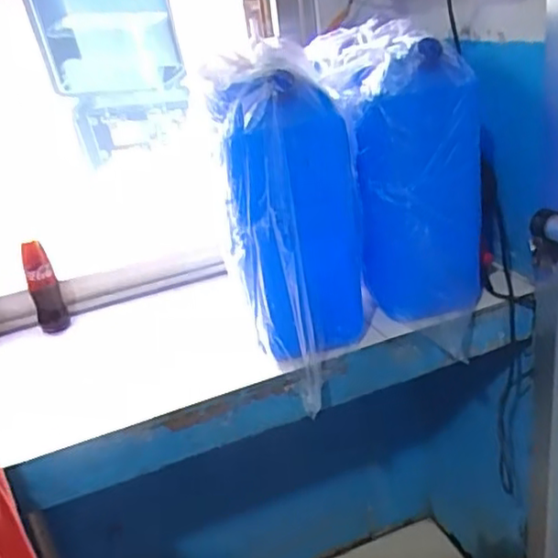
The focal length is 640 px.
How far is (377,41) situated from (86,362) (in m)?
0.813

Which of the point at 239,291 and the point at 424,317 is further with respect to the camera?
the point at 239,291

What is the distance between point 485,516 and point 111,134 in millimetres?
1139

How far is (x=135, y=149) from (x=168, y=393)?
20.42 inches

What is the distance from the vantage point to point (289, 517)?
154.4 centimetres

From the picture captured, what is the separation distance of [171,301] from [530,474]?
0.784m

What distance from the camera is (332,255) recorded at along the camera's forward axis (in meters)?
1.040

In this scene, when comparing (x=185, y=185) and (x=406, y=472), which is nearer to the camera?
(x=185, y=185)

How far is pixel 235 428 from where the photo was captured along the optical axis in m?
0.928

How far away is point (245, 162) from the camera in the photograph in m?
0.858

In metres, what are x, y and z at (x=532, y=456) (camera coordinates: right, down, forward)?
(0.495, 0.347, 1.230)

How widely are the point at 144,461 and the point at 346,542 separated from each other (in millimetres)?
901

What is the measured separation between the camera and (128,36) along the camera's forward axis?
109.2 cm

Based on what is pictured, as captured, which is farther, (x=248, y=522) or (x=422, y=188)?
(x=248, y=522)

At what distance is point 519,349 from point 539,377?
0.061m

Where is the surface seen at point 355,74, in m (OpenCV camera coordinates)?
(0.111, -0.294, 0.928)

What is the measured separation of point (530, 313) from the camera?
40.94 inches

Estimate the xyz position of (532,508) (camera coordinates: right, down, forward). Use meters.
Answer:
(0.507, 0.459, 1.258)

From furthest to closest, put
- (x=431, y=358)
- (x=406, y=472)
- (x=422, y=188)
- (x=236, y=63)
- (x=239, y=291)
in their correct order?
(x=406, y=472), (x=239, y=291), (x=431, y=358), (x=422, y=188), (x=236, y=63)

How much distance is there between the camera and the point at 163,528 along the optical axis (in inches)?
59.96

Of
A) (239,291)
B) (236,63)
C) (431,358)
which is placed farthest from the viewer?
(239,291)

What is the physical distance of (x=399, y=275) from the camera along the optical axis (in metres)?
1.028

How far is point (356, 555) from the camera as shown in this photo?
1.627 meters
